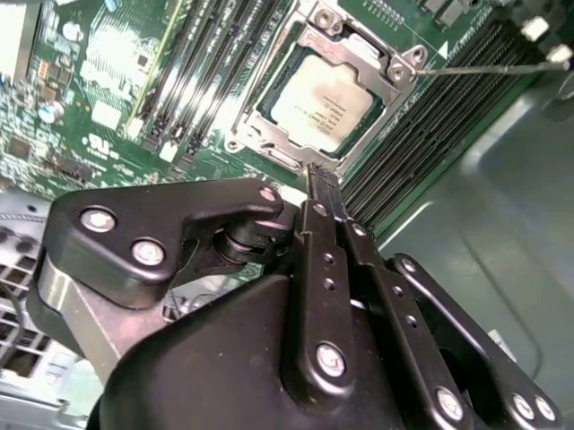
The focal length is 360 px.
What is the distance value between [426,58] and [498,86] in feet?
0.141

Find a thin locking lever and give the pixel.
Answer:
(489, 67)

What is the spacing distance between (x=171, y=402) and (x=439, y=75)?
0.626ft

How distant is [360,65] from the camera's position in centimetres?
17.2

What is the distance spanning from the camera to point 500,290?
15.7 cm

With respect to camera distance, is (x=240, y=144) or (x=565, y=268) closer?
(x=565, y=268)

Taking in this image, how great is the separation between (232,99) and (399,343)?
0.149 meters

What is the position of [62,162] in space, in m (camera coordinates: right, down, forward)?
(-0.130, -0.029, 0.205)

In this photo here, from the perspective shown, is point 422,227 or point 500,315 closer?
point 500,315

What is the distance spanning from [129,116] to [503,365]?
19.7 centimetres

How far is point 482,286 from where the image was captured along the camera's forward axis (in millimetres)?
165

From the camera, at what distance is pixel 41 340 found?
0.219 m

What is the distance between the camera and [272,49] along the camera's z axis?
0.567 feet

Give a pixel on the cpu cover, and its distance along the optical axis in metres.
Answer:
(363, 55), 0.170 metres

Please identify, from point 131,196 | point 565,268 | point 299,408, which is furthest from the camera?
point 565,268

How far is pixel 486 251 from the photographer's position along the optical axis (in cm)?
17.2

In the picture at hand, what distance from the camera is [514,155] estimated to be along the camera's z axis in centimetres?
18.6

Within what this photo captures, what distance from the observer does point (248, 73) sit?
179mm

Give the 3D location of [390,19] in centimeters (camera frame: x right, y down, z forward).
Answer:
(5.0, -9.3, 16.8)
